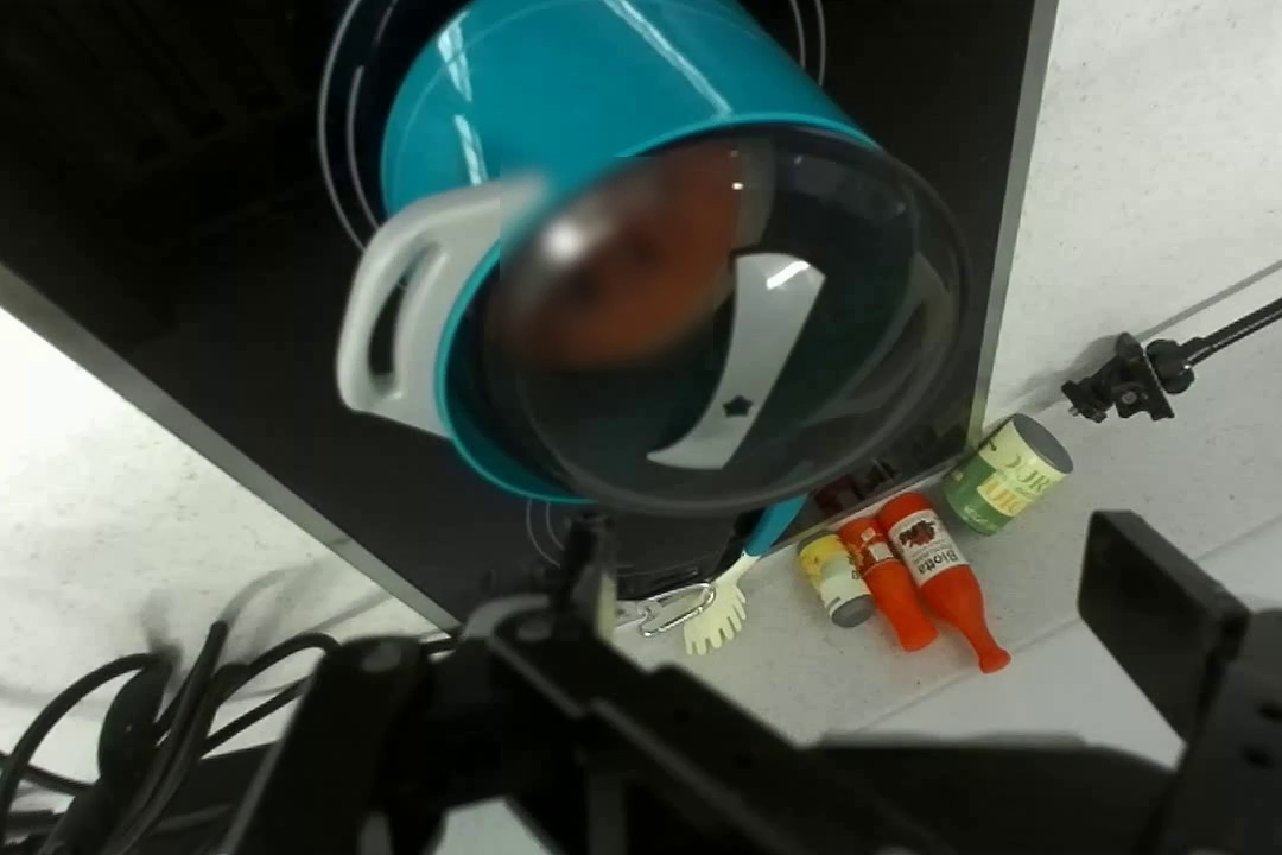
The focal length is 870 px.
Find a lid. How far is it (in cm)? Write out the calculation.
Location: (708, 330)
Edge pixels: (529, 458), (927, 188)
Size in pixels = √((927 − 529)² + (458 − 188)²) = 481 px
Physical size ≈ 10.5 cm
Distance = focal length × physical size ÷ size in pixels = 870 × 10.5 ÷ 481 = 19.0 cm
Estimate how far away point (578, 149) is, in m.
0.156
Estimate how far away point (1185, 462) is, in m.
0.545
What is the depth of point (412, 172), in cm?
19.8
